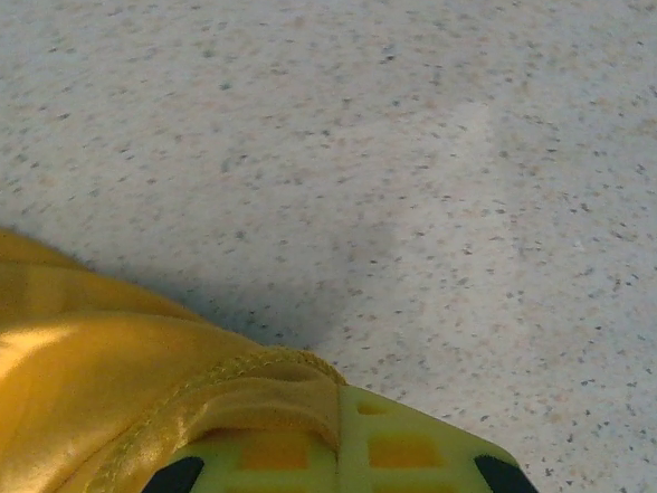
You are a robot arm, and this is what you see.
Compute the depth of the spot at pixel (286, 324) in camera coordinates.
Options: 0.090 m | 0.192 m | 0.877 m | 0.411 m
0.192 m
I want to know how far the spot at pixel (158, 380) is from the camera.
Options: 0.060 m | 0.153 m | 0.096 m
0.153 m
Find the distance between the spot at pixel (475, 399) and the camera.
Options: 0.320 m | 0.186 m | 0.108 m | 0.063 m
0.186 m
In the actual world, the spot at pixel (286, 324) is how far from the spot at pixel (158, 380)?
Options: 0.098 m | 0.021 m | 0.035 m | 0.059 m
0.059 m
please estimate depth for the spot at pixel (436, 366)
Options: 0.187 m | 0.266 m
0.187 m
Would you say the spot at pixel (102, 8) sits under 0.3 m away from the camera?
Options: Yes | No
Yes
